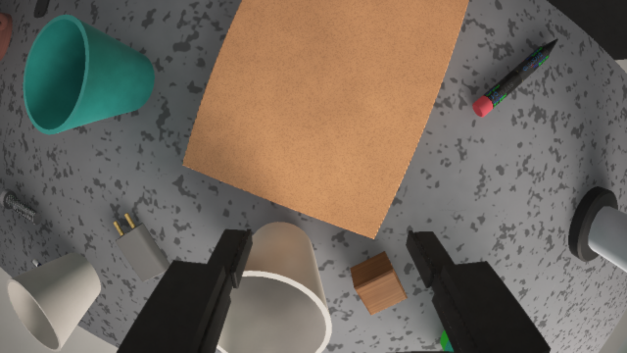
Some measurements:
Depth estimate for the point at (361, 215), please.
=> Around 194 mm
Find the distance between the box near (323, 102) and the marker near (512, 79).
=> Around 159 mm
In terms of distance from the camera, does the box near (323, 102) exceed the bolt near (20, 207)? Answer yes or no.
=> No
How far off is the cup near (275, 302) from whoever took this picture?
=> Around 199 mm
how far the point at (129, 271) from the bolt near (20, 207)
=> Around 178 mm
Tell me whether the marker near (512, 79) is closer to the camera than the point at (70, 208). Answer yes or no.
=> Yes
